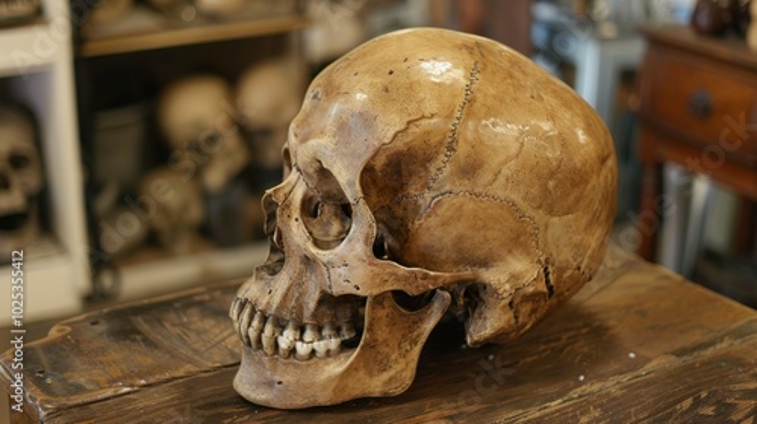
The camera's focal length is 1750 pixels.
[request] The display skull at x=418, y=217 — how wide is it in reality?
[reply] approx. 151 mm
[request] Estimate depth: the display skull at x=418, y=217.
[reply] approx. 820 mm
